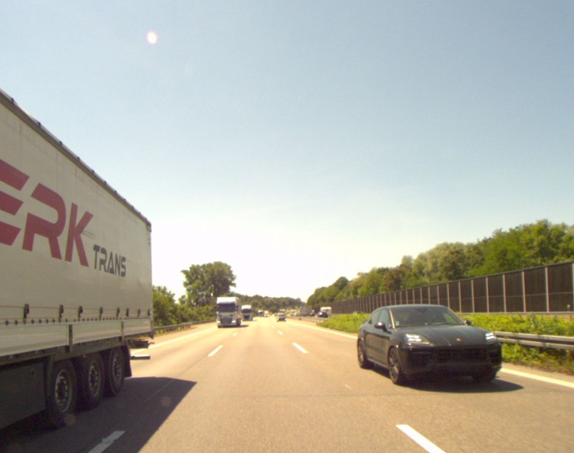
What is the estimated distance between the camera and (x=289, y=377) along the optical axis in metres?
12.2

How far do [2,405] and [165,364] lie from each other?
1119 centimetres

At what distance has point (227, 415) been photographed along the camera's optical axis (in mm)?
7072

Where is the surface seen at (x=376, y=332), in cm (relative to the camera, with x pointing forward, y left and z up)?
(1286, -244, -299)

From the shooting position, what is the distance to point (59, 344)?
591 cm

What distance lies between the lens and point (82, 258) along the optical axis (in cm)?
711

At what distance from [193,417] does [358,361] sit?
6483 mm

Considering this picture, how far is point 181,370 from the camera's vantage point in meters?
13.3

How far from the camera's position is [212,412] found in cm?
731

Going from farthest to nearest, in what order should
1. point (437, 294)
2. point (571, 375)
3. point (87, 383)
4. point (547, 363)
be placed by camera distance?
point (437, 294)
point (547, 363)
point (571, 375)
point (87, 383)

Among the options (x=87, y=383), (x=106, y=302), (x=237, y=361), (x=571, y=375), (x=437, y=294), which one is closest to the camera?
(x=87, y=383)

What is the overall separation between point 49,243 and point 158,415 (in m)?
3.29

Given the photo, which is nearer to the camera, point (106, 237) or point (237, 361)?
point (106, 237)

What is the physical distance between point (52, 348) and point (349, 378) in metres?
7.84

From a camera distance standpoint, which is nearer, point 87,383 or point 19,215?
point 19,215

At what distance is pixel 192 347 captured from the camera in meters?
22.9

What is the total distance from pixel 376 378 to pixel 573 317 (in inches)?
1415

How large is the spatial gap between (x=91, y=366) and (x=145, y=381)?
416 centimetres

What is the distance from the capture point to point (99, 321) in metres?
7.58

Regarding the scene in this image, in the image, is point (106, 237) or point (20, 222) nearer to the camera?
point (20, 222)

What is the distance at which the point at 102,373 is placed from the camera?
25.5 feet

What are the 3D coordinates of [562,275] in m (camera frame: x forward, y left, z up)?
(45.56, -25.48, -4.92)

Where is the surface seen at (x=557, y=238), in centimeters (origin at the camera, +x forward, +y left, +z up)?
(6710, -3633, -223)
